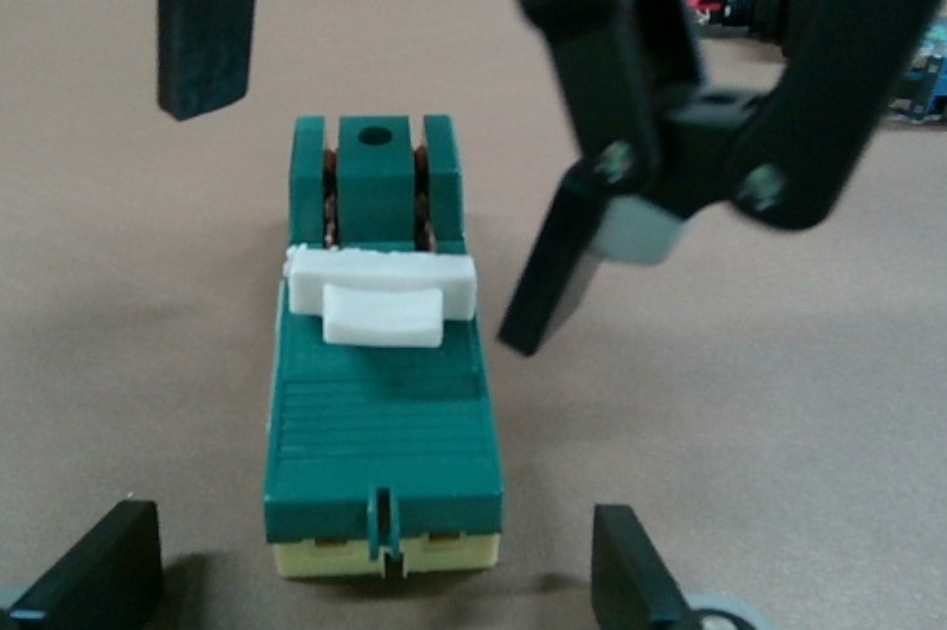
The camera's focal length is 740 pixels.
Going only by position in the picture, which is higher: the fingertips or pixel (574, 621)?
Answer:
the fingertips
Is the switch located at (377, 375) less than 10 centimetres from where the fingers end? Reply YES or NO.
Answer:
YES
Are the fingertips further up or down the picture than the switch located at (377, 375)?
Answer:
down
